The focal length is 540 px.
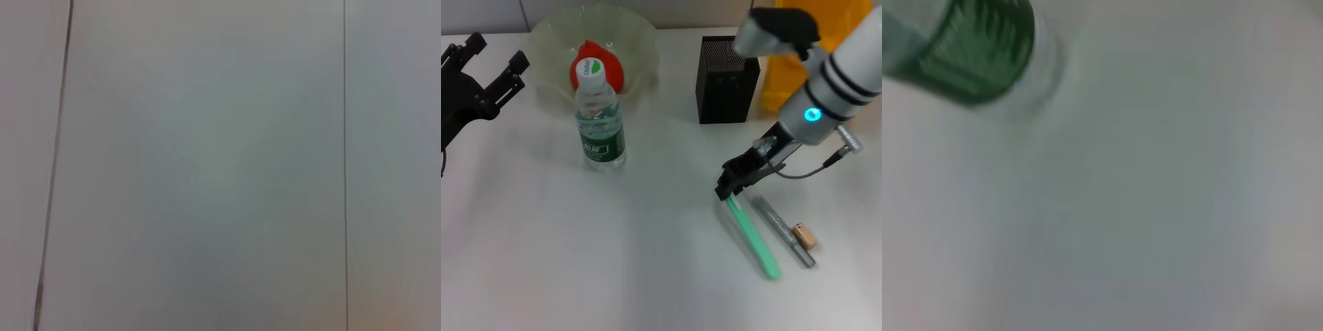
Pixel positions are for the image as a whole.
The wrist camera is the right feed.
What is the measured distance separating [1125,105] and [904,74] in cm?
9.4

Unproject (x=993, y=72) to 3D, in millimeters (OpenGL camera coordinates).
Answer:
(-44, 38, -218)

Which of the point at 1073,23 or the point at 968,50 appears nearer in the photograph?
the point at 968,50

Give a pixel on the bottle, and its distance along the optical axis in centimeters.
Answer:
(966, 28), 19.5 centimeters

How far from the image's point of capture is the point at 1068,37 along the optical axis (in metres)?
0.258

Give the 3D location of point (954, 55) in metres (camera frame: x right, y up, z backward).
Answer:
(-0.054, 0.040, -0.199)

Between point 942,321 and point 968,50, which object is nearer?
point 968,50

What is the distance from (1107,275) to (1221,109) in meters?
0.086

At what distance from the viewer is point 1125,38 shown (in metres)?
0.246

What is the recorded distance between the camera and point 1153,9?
9.53 inches

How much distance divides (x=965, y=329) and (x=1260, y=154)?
159mm

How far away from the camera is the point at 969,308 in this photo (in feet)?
0.857

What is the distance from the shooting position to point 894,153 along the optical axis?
293 millimetres

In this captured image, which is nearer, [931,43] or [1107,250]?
[931,43]

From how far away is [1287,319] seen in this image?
204mm

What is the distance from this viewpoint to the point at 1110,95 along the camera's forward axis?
24.5cm

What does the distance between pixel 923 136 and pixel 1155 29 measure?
0.442 ft

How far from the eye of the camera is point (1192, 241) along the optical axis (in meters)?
0.222
